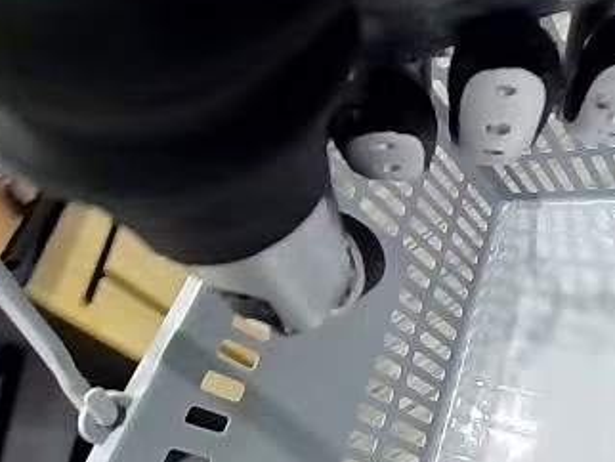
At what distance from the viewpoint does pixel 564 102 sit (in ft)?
0.309

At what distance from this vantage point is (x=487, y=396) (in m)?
0.338

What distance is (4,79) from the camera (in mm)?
64

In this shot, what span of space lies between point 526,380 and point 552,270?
0.070m

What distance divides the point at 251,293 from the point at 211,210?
29 mm

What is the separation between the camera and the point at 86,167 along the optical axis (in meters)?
0.074

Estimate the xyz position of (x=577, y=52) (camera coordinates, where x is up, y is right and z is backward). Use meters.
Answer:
(0.029, 0.044, -0.088)

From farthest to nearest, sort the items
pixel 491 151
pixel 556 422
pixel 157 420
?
pixel 556 422 > pixel 157 420 > pixel 491 151

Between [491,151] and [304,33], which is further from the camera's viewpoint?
[491,151]

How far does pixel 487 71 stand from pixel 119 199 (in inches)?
2.09

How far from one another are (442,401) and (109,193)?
303 mm

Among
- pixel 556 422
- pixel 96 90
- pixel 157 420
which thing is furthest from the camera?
pixel 556 422

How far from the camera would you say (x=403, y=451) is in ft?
1.071

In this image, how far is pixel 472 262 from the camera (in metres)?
0.368

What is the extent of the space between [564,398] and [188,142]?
0.306 meters

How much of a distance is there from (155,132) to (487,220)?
0.341 m

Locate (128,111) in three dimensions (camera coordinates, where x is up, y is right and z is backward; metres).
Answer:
(0.013, -0.019, -0.066)

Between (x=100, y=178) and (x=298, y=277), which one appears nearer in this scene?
(x=100, y=178)

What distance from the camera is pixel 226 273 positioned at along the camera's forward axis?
3.89 inches

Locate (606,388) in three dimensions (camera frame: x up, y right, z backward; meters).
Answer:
(-0.085, 0.160, -0.301)

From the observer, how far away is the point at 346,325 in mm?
297

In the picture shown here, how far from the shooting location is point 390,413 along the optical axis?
32.5 cm

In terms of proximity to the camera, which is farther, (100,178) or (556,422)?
(556,422)
